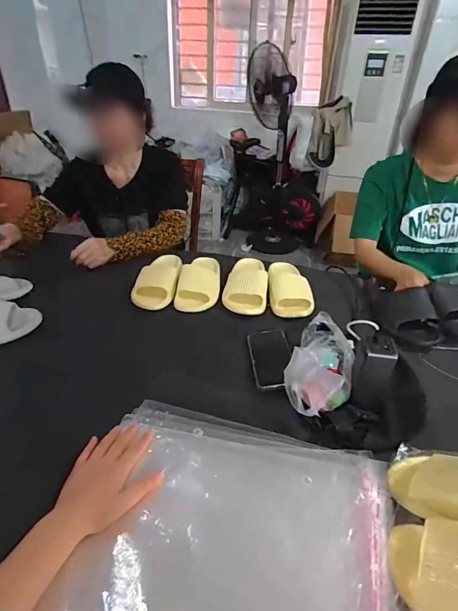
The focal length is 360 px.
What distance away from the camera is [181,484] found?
0.473 m

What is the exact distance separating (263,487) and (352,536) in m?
0.112

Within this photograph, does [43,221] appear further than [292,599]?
Yes

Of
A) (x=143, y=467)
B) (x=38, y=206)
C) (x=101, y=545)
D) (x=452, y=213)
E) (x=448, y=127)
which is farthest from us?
(x=38, y=206)

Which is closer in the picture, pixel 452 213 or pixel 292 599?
pixel 292 599

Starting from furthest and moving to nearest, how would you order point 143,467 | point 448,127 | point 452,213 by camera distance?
point 452,213 → point 448,127 → point 143,467

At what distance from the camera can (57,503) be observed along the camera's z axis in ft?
1.431

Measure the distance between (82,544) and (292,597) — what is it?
9.40 inches

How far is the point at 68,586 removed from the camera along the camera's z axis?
378 mm

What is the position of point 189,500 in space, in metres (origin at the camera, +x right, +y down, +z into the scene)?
(-0.049, 0.246, 0.451)

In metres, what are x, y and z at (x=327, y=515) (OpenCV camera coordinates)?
(0.118, 0.252, 0.429)

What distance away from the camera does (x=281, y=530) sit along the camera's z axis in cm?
41.7

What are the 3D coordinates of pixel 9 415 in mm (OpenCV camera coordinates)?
(-495, 247, 807)

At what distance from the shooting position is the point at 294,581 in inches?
14.81

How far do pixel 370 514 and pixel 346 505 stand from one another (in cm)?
2.7

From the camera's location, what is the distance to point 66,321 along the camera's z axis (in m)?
0.972

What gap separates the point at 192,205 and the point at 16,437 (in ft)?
3.940

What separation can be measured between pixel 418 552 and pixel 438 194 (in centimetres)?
101.1

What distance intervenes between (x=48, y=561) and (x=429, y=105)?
4.135ft

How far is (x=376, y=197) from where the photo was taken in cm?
111.4

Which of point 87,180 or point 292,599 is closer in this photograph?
point 292,599

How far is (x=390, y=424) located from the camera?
0.564 m

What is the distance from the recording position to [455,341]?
0.792 meters
